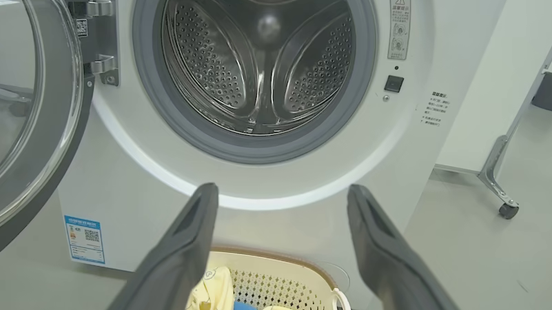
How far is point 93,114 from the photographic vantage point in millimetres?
491

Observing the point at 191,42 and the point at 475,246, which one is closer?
the point at 191,42

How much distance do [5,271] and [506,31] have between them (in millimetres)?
1422

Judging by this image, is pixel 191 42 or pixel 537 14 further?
pixel 537 14

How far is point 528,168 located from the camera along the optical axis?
5.093 ft

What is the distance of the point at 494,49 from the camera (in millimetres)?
1039

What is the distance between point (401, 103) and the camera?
46.9cm

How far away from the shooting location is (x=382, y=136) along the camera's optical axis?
494 mm

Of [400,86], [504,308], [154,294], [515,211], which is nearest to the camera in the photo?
[154,294]

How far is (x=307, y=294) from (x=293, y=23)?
1.450 feet

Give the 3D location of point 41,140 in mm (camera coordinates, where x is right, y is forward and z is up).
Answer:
(-243, 350, 14)

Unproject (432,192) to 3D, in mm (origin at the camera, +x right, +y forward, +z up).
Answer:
(557, 1198, -135)

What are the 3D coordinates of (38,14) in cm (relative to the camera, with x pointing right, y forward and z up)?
(-22.4, 31.2, 13.2)

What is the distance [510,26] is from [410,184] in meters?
0.847

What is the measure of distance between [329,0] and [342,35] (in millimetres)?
48

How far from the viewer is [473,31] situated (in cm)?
40.7

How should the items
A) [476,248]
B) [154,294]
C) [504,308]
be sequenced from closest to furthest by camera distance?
1. [154,294]
2. [504,308]
3. [476,248]

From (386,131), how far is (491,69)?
834 millimetres

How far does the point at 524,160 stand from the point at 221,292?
1.729 m

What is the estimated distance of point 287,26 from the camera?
45.3 centimetres

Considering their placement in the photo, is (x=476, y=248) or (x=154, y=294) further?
(x=476, y=248)

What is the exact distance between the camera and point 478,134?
1187mm

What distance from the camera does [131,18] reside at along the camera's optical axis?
0.443 metres
